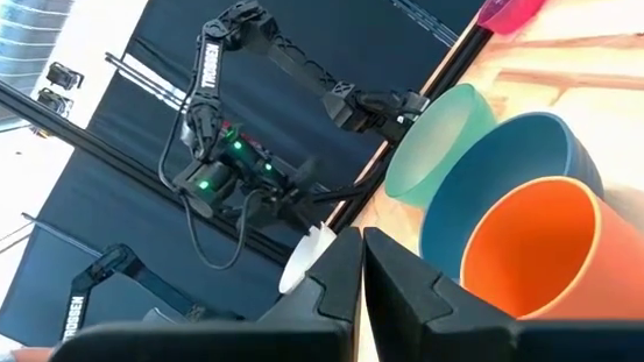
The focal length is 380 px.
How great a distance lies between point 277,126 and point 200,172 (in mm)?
1158

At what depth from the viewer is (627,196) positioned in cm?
26.1

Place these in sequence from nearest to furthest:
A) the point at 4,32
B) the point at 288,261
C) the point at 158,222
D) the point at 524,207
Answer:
the point at 524,207 → the point at 288,261 → the point at 158,222 → the point at 4,32

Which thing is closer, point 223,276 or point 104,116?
point 104,116

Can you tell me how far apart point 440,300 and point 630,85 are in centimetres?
36.3

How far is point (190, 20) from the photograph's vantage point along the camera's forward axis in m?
1.527

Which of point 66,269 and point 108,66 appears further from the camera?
point 66,269

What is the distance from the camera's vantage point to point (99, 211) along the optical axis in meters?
1.771

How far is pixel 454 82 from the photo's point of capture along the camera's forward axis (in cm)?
70.9

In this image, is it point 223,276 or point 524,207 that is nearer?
point 524,207

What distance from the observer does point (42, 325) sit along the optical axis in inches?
75.05

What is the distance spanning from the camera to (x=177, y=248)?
5.990 ft

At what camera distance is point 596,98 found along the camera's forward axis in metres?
0.344

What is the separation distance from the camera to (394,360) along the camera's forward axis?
7.6 centimetres

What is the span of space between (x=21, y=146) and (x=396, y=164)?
10.002 feet

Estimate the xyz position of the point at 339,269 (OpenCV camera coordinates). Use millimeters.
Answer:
(4, 18, 76)

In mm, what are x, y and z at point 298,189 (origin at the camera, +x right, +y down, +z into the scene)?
(-36, 13, 596)

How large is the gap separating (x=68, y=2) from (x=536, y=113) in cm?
301.9

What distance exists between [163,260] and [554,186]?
1.915m

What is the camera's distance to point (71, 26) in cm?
249.3

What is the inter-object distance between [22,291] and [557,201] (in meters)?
2.359

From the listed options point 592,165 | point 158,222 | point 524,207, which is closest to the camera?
point 524,207

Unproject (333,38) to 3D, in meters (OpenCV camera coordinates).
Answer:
(0.049, -0.577, 1.539)
